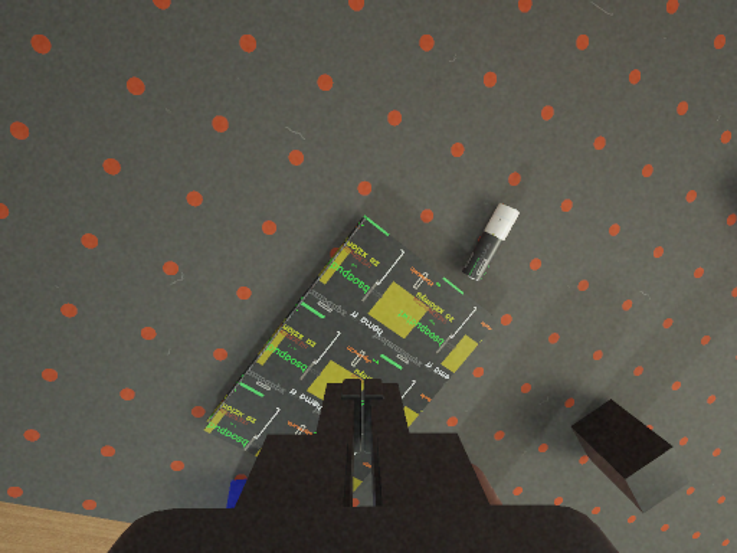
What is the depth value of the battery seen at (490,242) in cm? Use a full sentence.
Relative to the camera, the battery seen at (490,242) sits at a depth of 34.2 cm.
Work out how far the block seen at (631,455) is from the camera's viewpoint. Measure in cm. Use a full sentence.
The range from the camera to the block seen at (631,455) is 38.0 cm.
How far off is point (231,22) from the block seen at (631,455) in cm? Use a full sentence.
The segment joining the block seen at (631,455) and point (231,22) has a length of 48.3 cm.
